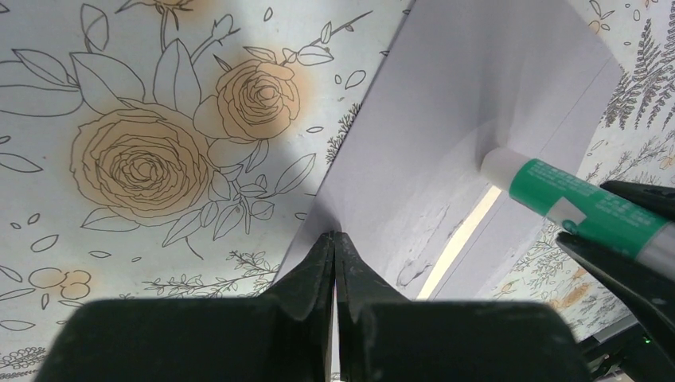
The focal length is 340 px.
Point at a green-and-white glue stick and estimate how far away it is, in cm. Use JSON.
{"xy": [594, 214], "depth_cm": 11.7}
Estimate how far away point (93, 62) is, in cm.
8.7
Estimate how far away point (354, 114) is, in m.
0.124
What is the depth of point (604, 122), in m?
0.187
